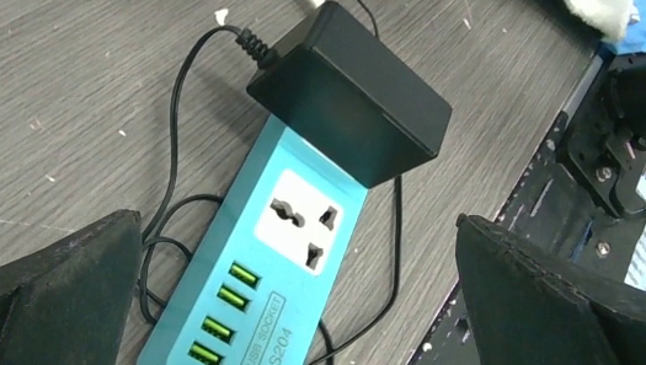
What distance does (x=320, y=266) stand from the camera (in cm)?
21.6

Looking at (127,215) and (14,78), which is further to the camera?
(14,78)

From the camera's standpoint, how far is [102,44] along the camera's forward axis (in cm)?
22.8

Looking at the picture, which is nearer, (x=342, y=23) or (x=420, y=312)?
(x=342, y=23)

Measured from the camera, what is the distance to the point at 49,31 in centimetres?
21.7

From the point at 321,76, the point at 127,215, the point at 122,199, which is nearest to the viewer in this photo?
the point at 127,215

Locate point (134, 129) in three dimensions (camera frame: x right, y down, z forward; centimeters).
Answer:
(-8.1, -2.3, 22.5)

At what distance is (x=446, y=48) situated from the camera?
34.7cm

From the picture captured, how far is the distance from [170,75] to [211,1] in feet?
0.162

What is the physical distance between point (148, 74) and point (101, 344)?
0.147 meters

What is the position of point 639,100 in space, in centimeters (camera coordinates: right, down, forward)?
(23.3, -6.1, 39.4)

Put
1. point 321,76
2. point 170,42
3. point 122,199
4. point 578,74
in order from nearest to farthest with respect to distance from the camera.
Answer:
point 321,76 → point 122,199 → point 170,42 → point 578,74

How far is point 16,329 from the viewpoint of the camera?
0.275ft

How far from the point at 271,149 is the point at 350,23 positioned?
60 millimetres

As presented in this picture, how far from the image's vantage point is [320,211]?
0.223 m

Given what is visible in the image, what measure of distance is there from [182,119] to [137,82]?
0.025m

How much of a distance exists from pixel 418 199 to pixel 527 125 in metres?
0.122

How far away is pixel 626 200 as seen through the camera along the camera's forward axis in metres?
0.389

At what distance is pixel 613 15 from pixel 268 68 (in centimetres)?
33.1

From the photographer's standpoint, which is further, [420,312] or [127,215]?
[420,312]

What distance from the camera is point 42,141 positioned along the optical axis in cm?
20.5

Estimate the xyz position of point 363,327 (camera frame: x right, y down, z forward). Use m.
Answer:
(0.019, 0.069, 0.259)

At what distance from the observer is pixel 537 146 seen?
0.371m
